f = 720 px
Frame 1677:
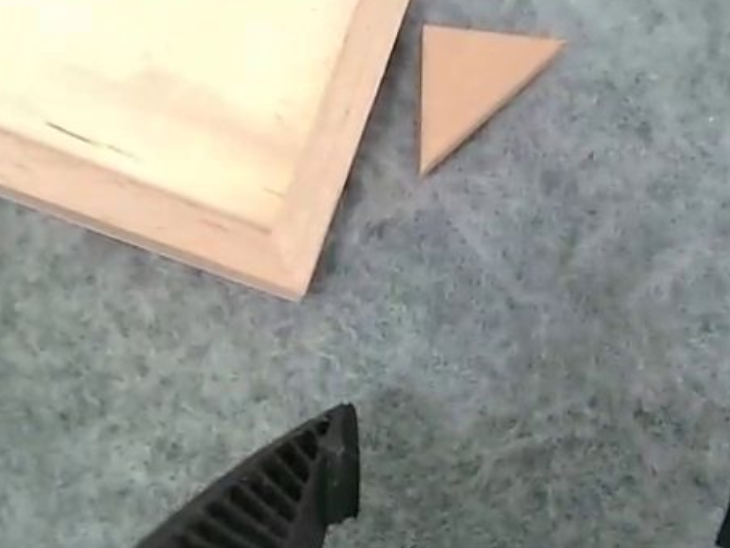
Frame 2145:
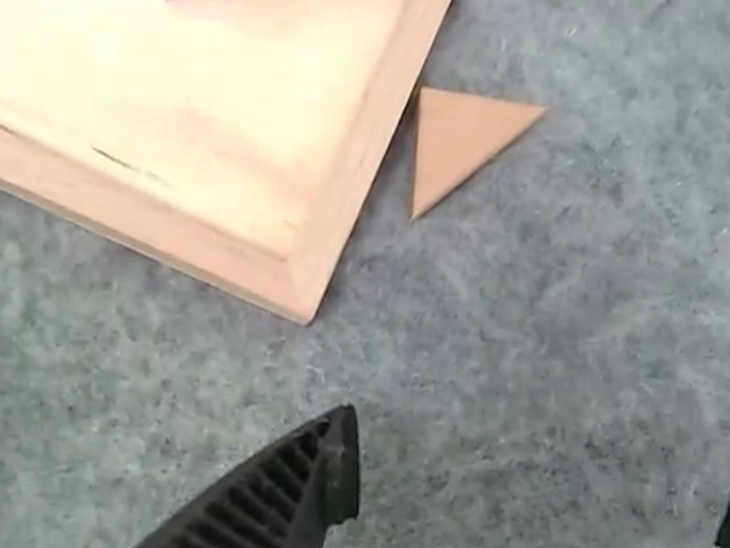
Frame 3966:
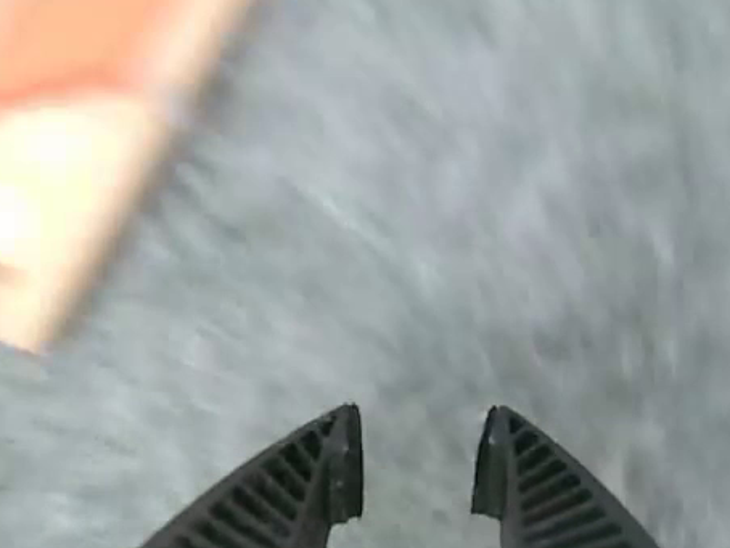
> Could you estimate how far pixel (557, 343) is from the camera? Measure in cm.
~17.1cm
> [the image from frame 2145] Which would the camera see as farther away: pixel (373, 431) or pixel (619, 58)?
pixel (619, 58)
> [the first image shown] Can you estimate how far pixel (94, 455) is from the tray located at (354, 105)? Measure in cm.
~9.0cm
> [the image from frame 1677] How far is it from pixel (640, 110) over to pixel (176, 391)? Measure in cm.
~13.3cm
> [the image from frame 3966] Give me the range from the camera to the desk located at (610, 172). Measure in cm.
~17.5cm
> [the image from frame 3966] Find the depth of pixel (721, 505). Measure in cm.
~17.0cm
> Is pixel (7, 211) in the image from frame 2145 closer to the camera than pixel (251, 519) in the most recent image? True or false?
false
